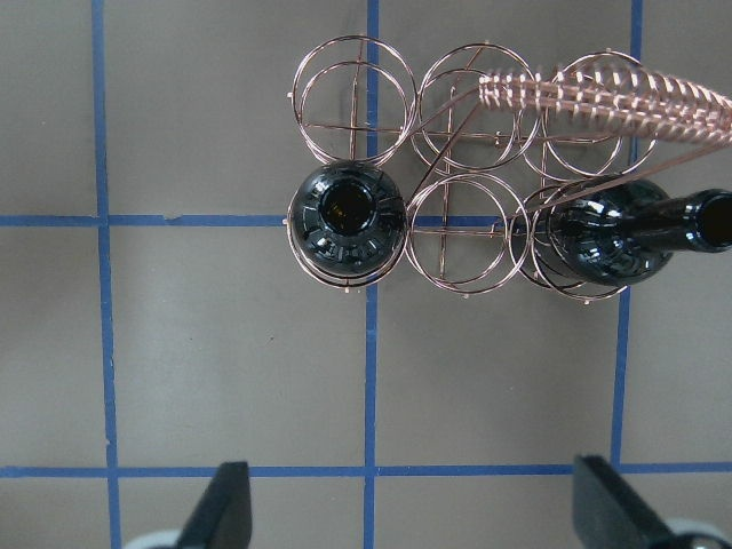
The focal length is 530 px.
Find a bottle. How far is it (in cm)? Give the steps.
Position in the image: (615, 235)
Edges: (628, 183), (658, 271)
Apparent size = sqrt((658 - 628)**2 + (271 - 183)**2) = 93 px
True size ~ 5.7 cm
Distance = focal length * true size / apparent size = 530 * 5.7 / 93 = 32.5 cm
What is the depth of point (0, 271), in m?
0.481
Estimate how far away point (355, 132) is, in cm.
47.6
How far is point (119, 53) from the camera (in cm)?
46.4
